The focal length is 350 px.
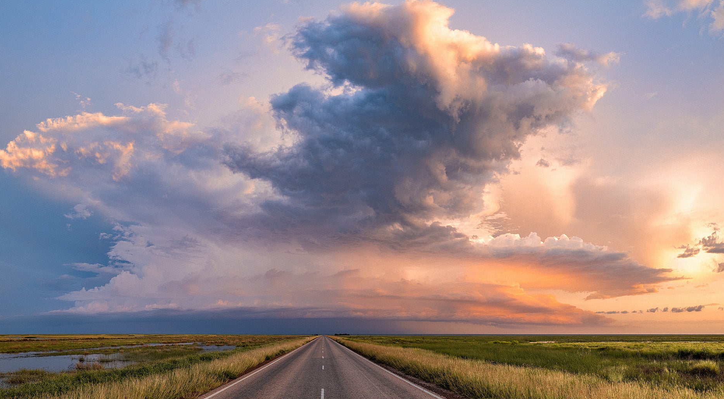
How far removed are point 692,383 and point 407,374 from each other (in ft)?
44.3

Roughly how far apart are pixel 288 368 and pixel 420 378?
8.40m

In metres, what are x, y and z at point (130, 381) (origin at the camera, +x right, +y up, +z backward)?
(-9.34, -7.35, -13.81)

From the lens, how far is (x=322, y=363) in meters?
23.8

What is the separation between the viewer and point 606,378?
18.9m

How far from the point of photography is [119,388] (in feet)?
36.5

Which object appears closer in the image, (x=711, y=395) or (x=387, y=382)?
(x=711, y=395)

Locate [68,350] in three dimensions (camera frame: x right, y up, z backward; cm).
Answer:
(-4640, -2398, -5371)

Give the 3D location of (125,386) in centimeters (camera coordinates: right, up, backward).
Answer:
(-799, -634, -1157)

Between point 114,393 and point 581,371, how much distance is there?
24274 mm

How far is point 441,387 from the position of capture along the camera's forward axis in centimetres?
1408

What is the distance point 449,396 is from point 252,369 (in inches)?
561

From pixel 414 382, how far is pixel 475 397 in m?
4.20

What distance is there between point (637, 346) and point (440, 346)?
26.7 m

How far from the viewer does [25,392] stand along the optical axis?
1323 cm

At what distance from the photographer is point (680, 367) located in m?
25.5

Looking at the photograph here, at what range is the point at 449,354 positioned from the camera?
1389 inches

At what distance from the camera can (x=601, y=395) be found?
966 centimetres

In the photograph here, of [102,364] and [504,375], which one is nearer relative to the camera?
[504,375]

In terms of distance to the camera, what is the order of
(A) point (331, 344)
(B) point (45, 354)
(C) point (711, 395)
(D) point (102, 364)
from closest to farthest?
(C) point (711, 395)
(D) point (102, 364)
(B) point (45, 354)
(A) point (331, 344)

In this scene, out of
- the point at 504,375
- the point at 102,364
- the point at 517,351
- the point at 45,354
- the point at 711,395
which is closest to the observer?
the point at 711,395

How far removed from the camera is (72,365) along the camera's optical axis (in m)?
33.7
